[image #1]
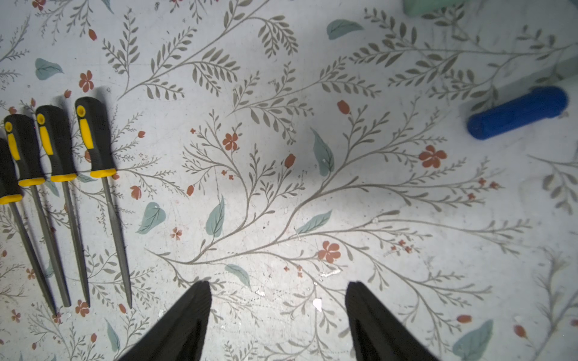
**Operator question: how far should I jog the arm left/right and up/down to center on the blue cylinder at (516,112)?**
right by 13.0 cm, then up by 6.7 cm

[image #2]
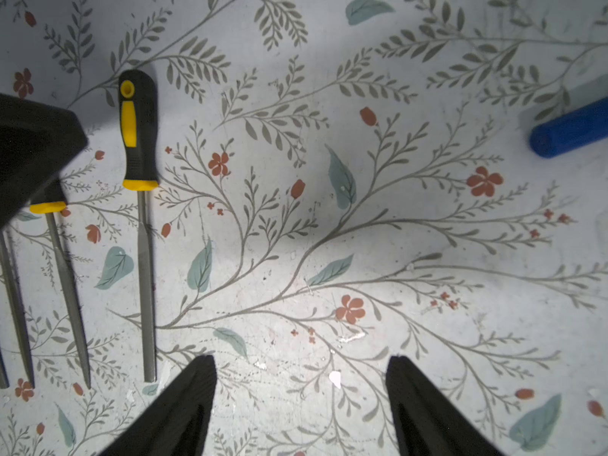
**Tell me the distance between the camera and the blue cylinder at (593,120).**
about 10.7 cm

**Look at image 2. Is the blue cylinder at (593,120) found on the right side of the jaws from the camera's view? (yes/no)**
yes

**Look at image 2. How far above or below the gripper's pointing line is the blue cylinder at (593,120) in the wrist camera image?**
up by 7.6 cm

